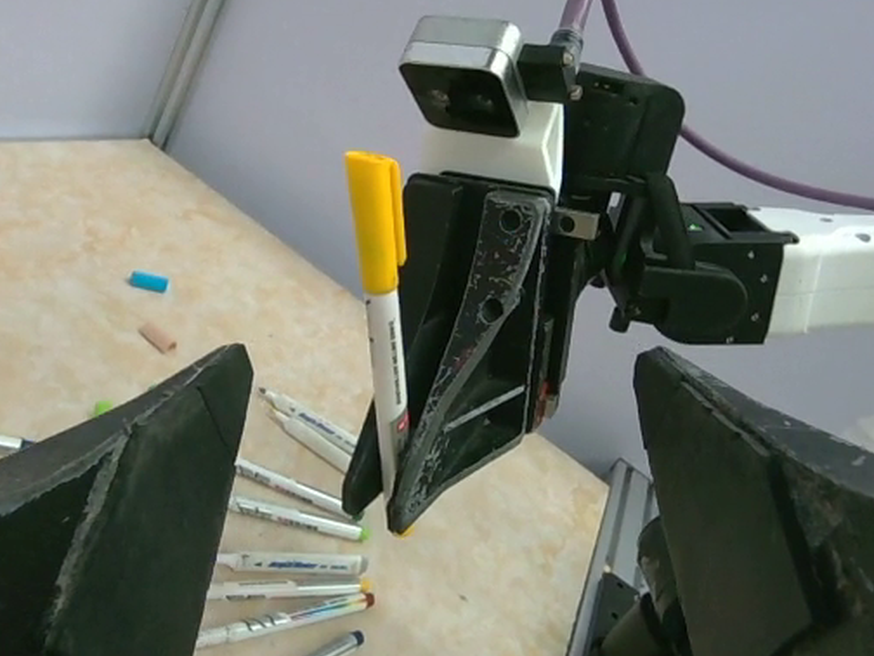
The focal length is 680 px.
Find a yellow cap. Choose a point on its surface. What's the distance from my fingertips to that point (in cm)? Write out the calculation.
Where the fingertips would meet: at (445, 364), depth ≈ 14.9 cm
Yellow cap: at (371, 172), depth ≈ 18.3 cm
Forward = object depth − fingertip depth = 18.3 − 14.9 = 3.4 cm
Right of the fingertips ≈ -2.0 cm
Down from the fingertips ≈ -4.7 cm
Straight-line distance = √(forward² + right² + down²) = √(3.4² + (-2.0)² + (-4.7)²) = 6.1 cm
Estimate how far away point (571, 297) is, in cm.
27.4
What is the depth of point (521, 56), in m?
0.24
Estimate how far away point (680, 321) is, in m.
0.33
